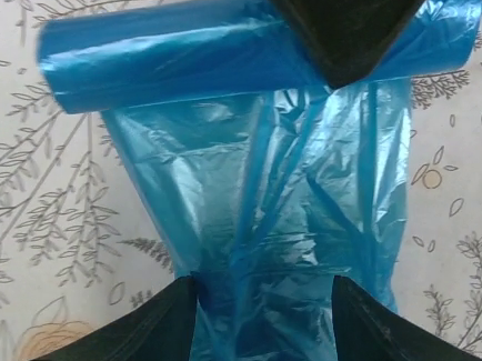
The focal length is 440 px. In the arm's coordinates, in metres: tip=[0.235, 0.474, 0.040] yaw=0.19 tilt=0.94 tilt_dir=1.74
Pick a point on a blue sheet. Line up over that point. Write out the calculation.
Blue sheet: pixel (270, 174)
Where the gripper would land: (262, 286)
Gap right in the picture ≈ 0.002 m
Gap up in the picture ≈ 0.036 m
Picture right, in the arm's axes = (cos(yaw), sin(yaw)) = (cos(0.19), sin(0.19)) = (0.982, 0.189)
Picture up, in the arm's axes = (-sin(yaw), cos(yaw)) = (-0.189, 0.982)
Move = gap right × picture right + gap up × picture up = 0.002 × (0.982, 0.189) + 0.036 × (-0.189, 0.982) = (-0.005, 0.036) m
Target = tip + move = (0.235, 0.474) + (-0.005, 0.036) = (0.230, 0.510) m
Distance to move = √((-0.005)² + 0.036²) = 0.036 m
Lined up already (within 0.02 m)? 0.036 ≥ 0.02, so no
